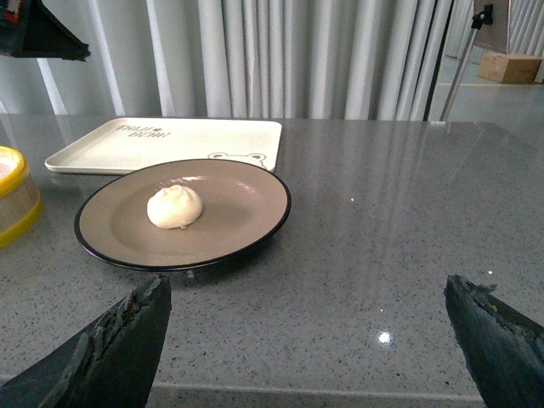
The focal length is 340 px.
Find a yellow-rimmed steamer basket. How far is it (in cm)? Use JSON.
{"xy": [21, 206], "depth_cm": 39.5}
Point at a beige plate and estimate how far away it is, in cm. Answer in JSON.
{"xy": [246, 200], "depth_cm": 40.9}
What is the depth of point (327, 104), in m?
0.797
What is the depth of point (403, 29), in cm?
69.6
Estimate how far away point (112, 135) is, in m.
0.693
